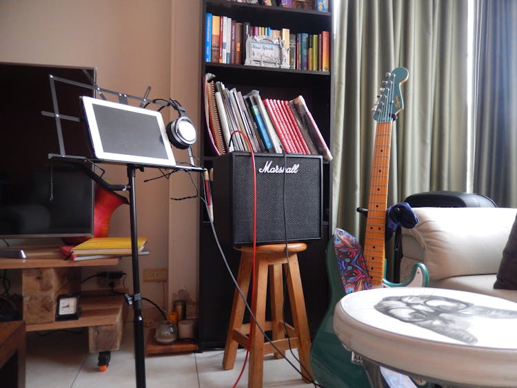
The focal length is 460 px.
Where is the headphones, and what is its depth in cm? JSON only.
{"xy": [180, 128], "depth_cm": 140.5}
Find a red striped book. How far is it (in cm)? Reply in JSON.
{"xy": [294, 126], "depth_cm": 198.9}
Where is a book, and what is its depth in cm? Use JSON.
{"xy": [90, 256], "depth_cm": 180.8}
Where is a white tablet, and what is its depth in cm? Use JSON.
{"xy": [127, 133], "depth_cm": 134.1}
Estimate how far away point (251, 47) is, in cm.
197.6
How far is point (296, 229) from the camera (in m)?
1.692
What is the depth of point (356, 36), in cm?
222.9
